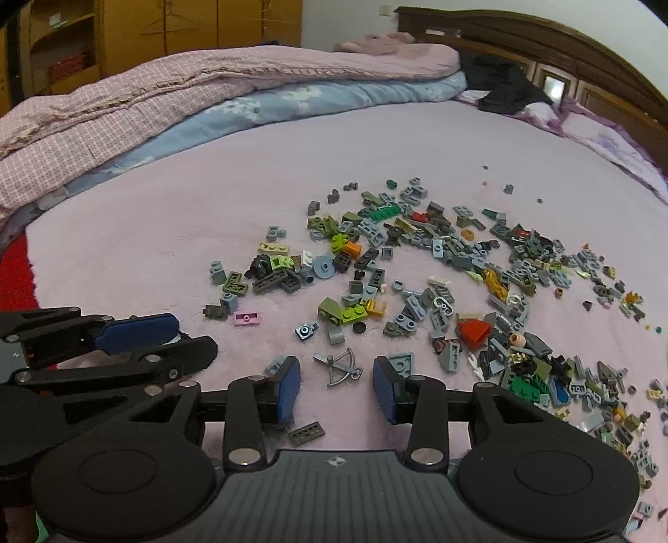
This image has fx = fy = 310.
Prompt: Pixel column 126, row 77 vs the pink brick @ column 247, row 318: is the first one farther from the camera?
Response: Yep.

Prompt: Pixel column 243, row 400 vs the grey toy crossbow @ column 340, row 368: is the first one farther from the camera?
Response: Nope.

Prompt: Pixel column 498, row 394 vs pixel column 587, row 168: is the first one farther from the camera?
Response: Nope.

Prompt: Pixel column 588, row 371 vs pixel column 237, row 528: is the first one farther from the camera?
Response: Yep.

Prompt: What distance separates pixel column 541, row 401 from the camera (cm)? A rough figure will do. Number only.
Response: 15

